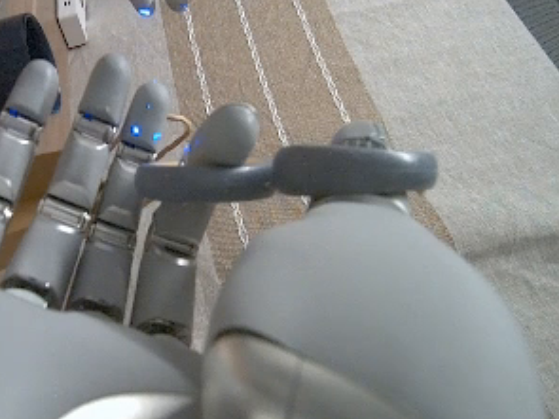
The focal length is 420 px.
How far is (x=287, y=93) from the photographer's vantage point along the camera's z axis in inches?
31.13

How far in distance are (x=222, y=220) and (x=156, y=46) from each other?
399 millimetres

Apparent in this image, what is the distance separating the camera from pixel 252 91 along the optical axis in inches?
31.09

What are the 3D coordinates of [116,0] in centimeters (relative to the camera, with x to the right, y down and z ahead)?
(-36.2, -43.5, 88.7)

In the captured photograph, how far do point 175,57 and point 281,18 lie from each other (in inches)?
8.74

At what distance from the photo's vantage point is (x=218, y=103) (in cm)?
77.5

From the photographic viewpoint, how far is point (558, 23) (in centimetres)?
176.3

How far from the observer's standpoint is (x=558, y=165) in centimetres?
74.9

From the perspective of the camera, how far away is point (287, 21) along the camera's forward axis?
0.869m

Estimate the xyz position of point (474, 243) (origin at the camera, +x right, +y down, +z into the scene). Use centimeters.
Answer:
(25.0, 4.3, 67.4)

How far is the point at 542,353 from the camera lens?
628 mm

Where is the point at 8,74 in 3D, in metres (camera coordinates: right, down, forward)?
(-0.217, -0.103, 0.298)

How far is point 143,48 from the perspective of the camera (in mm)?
828

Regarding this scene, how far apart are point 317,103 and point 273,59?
0.123 metres

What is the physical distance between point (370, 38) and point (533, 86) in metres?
0.256

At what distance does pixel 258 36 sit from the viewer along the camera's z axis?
0.848 m
